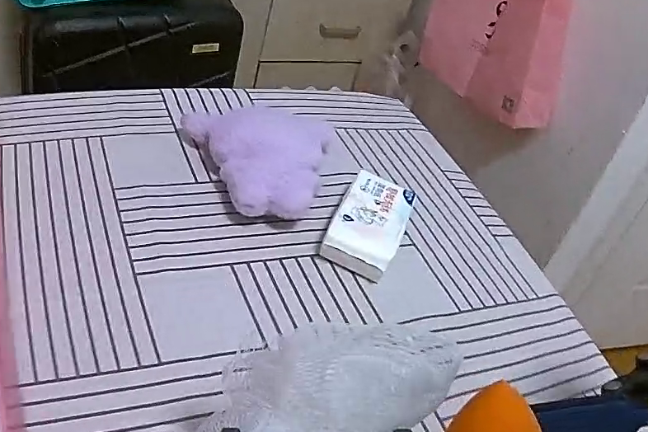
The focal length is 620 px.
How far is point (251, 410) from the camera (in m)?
0.148
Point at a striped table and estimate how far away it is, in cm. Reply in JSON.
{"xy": [107, 254], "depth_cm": 32.9}
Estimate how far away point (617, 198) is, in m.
0.951
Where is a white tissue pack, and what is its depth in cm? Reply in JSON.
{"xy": [371, 225], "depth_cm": 37.0}
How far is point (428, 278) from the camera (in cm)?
38.2
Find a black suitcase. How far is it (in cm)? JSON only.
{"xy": [132, 48], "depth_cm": 86.1}
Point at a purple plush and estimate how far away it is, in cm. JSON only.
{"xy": [264, 163], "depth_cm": 36.6}
